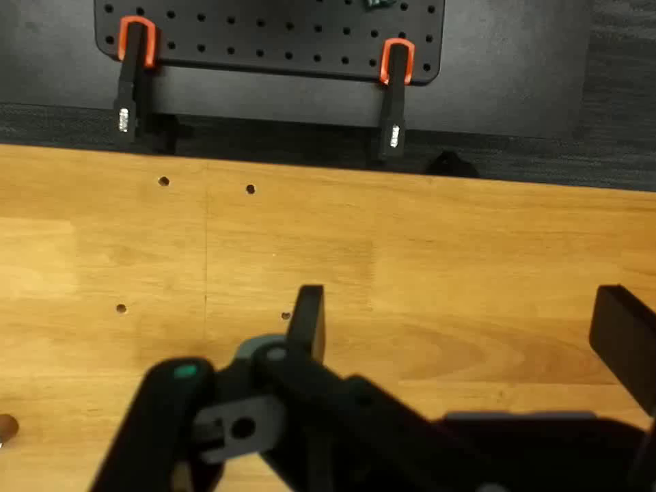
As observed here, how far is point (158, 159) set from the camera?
1.613 ft

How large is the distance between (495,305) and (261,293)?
9.68 inches

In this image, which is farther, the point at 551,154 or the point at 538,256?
the point at 551,154

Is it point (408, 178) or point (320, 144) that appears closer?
point (408, 178)

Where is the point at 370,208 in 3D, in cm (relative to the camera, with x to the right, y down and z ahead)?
(4.3, -3.7, 50.1)

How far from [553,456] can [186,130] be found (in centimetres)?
122.3

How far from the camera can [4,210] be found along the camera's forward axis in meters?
0.500

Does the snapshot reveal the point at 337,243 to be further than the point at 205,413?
Yes

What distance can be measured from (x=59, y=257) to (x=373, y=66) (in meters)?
0.354

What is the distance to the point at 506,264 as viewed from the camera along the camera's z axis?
0.512m

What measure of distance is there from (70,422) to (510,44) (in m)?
0.588

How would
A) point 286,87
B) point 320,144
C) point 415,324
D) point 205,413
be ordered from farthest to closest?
point 320,144, point 415,324, point 286,87, point 205,413

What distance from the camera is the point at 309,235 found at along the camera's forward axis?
1.659 feet

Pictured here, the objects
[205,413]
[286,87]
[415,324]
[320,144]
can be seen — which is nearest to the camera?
[205,413]

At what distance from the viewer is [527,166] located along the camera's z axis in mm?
1249

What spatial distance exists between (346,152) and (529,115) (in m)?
0.742

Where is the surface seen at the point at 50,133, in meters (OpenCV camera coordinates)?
(-0.633, -0.258, 1.216)

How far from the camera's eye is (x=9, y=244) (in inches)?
19.90

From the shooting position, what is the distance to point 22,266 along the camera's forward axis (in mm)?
509

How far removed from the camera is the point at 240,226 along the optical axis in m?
0.504

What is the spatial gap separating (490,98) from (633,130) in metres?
0.981

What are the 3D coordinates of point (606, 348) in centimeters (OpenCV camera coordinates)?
(8.6, 3.2, 14.8)

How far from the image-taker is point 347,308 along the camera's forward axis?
1.705 ft
